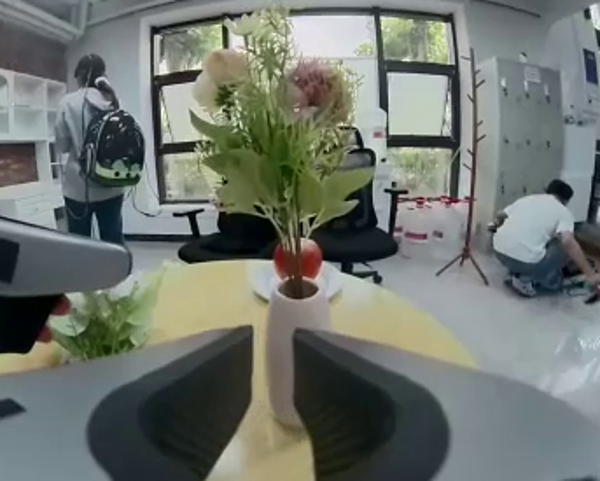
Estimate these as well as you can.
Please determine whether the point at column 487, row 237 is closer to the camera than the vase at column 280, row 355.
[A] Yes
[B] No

B

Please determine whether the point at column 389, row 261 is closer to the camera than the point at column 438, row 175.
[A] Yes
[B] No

A

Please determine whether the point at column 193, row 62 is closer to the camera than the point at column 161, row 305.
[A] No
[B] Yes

A

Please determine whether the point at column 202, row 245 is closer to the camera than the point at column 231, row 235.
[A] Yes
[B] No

A

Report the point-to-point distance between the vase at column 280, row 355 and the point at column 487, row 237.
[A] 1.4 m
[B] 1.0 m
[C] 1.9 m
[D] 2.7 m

D

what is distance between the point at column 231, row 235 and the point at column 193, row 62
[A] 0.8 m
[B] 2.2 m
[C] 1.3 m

B

